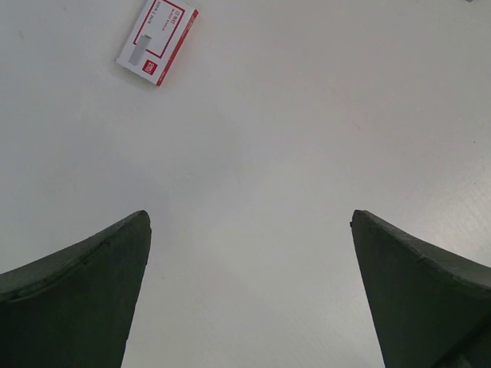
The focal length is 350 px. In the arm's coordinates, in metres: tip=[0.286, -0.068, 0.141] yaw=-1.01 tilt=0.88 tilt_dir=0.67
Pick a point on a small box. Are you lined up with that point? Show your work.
Small box: pixel (167, 18)
Spot straight below the gripper: (274, 198)
Gap right in the image ≈ -0.084 m
Gap up in the image ≈ 0.143 m
Image right, in the arm's axes = (cos(yaw), sin(yaw)) = (cos(-1.01), sin(-1.01)) = (0.532, -0.847)
Image up, in the arm's axes = (-sin(yaw), cos(yaw)) = (0.847, 0.532)
Move = gap right · image right + gap up · image up = -0.084 · (0.532, -0.847) + 0.143 · (0.847, 0.532) = (0.076, 0.147) m
New position = tip + move = (0.286, -0.068) + (0.076, 0.147) = (0.362, 0.079) m
Distance to move = √(0.076² + 0.147²) = 0.165 m
Lined up (within 0.02 m)? 0.165 ≥ 0.02, so no
